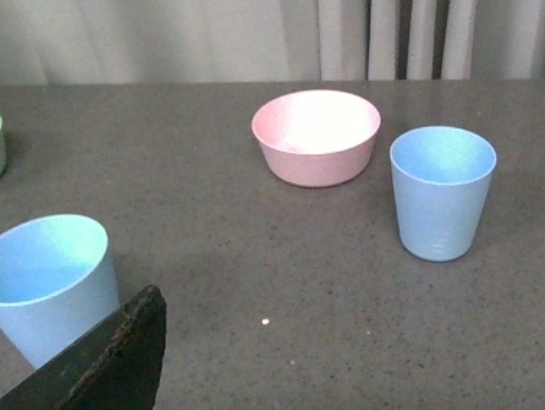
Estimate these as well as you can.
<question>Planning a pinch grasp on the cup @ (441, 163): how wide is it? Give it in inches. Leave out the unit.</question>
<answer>2.6</answer>
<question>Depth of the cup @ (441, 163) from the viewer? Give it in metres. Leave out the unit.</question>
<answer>0.456</answer>
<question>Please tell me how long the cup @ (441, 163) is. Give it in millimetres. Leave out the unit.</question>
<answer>104</answer>
